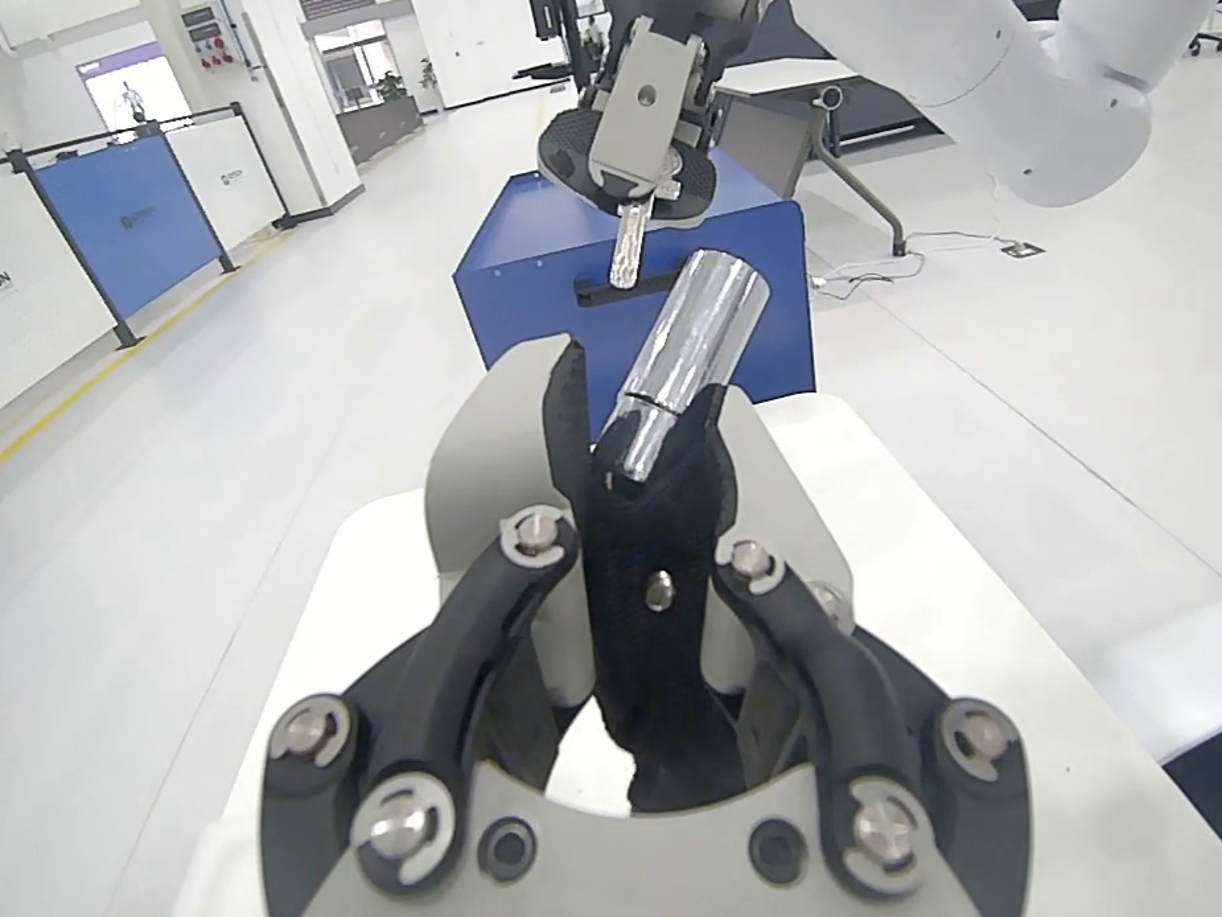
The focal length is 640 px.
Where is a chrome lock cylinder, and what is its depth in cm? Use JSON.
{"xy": [678, 361], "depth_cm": 12.5}
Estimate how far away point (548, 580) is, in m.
0.085
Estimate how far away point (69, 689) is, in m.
1.378
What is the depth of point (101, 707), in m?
1.314
